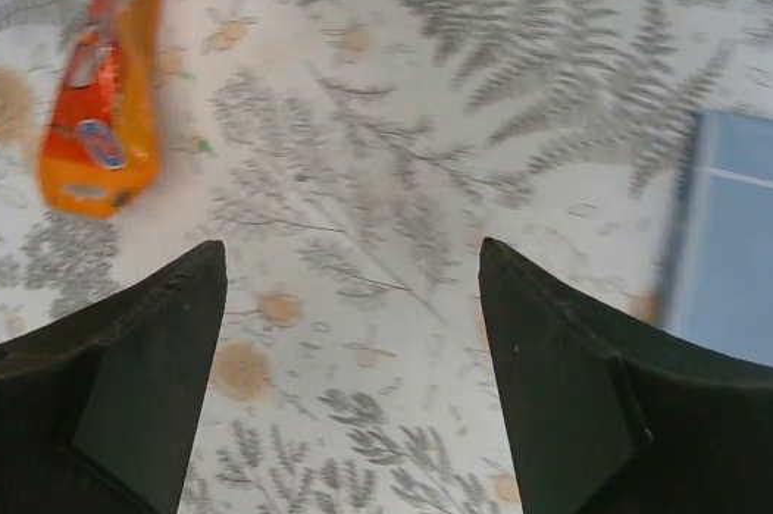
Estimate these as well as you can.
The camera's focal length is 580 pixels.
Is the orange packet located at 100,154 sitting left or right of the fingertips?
left

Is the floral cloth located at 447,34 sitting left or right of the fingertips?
right

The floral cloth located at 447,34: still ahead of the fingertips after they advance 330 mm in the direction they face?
No

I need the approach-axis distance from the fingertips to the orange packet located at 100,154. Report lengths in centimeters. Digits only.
9.0

